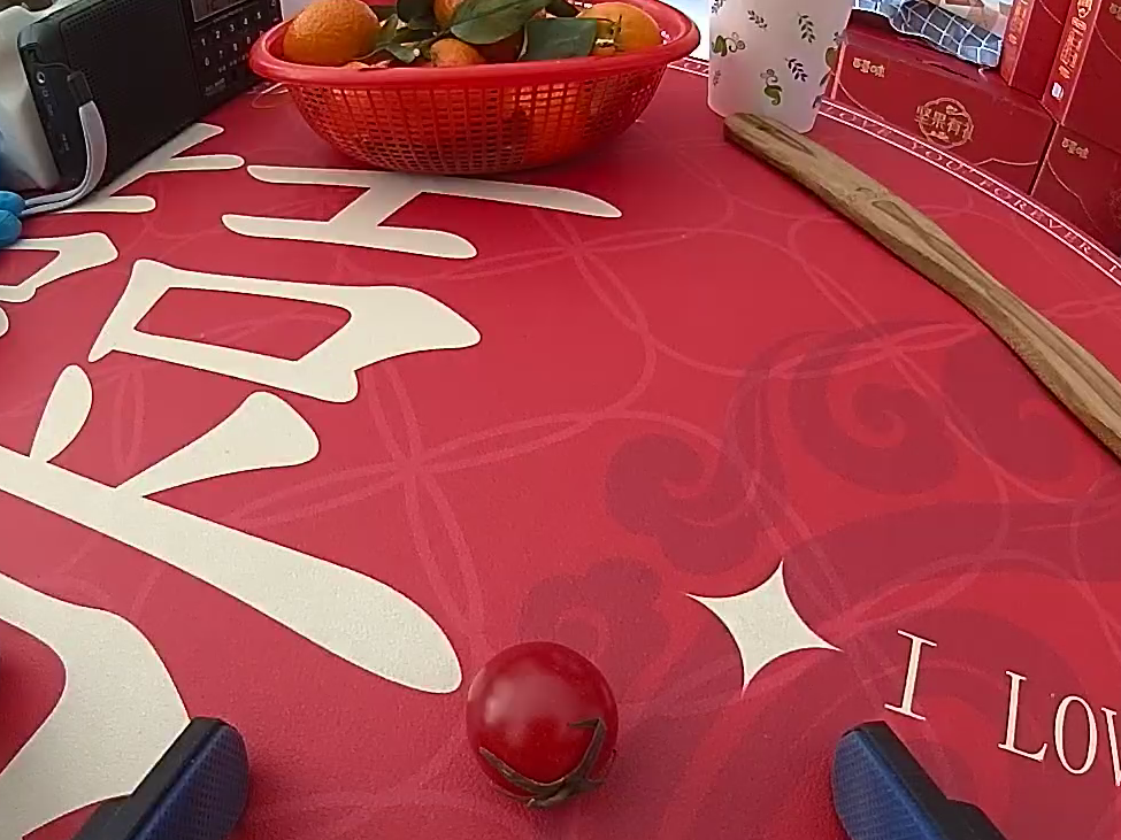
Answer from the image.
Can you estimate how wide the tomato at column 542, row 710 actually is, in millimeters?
22 mm or so.
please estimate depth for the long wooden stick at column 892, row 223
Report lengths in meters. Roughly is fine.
The camera is 0.21 m from the long wooden stick at column 892, row 223.
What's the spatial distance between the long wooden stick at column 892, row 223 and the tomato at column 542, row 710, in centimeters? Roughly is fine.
I'd say 21 cm.
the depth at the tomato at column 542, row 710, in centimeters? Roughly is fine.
It's 10 cm away.
